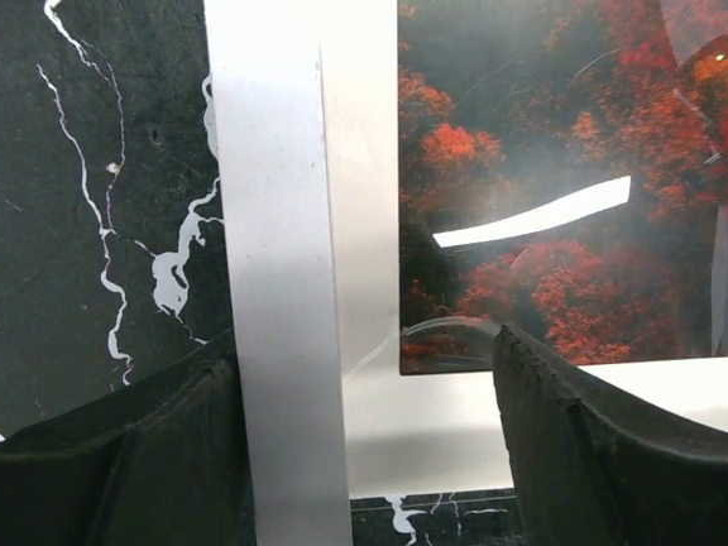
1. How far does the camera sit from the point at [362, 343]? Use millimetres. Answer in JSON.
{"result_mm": 183}
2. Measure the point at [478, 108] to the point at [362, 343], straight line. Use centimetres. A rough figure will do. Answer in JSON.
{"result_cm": 8}
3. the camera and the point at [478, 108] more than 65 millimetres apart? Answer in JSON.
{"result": true}
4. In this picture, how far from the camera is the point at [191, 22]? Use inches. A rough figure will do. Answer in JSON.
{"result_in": 6}
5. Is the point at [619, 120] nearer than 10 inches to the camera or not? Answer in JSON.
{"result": true}
